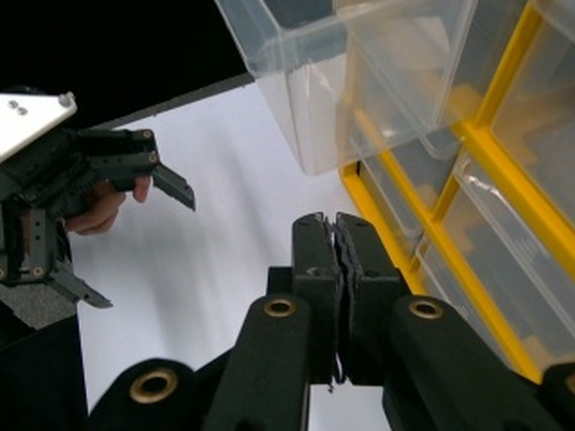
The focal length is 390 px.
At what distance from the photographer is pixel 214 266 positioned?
0.406m

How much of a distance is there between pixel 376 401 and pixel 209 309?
174mm

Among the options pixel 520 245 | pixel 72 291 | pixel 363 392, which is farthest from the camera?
pixel 363 392

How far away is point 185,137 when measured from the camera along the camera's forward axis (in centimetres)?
49.2

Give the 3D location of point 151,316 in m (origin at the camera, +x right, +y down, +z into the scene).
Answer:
(-0.133, 0.100, 0.385)

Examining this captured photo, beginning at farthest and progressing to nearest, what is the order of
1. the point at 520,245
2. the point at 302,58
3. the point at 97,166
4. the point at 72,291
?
the point at 97,166 → the point at 72,291 → the point at 520,245 → the point at 302,58

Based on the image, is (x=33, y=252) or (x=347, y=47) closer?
(x=347, y=47)

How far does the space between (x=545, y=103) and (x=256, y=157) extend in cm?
34.8

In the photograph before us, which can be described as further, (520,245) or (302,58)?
(520,245)

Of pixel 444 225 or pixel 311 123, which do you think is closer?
pixel 311 123

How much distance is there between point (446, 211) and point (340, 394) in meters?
0.185

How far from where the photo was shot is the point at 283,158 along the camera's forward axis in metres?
0.465

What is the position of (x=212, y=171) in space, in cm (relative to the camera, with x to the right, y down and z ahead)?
(-8.8, -5.2, 46.3)

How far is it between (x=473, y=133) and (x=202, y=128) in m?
0.371

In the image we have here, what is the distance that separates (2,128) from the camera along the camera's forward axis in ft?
0.757

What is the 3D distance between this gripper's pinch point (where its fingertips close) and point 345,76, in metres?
0.064

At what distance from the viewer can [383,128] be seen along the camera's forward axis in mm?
175

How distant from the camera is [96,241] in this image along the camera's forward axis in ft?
1.415

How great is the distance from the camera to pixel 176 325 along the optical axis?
37.8cm

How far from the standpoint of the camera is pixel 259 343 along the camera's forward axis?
0.198 ft

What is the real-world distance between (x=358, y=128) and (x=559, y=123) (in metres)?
0.077

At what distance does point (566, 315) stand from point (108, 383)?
360 mm

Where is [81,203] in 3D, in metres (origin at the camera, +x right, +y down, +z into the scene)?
(-0.170, -0.010, 0.323)

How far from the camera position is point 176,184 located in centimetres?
29.3

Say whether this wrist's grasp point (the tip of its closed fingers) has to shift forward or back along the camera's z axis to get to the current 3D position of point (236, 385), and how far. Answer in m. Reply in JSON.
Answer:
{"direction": "back", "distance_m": 0.060}

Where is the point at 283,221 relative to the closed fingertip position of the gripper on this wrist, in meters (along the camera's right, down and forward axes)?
(-0.015, 0.000, 0.312)

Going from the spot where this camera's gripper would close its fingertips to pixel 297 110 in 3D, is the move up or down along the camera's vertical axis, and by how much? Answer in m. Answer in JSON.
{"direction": "up", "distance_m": 0.046}
